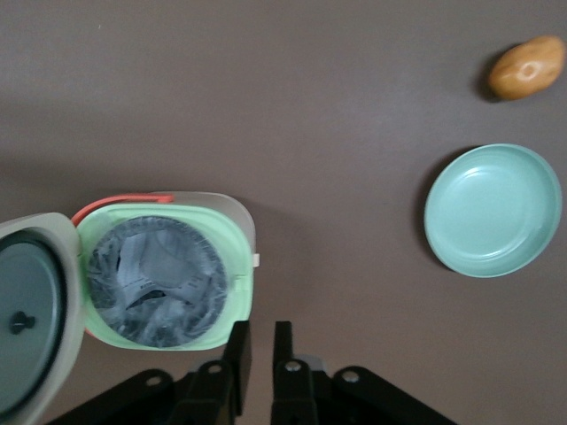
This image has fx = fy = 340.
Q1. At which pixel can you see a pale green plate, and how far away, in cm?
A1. (493, 209), 50.5 centimetres

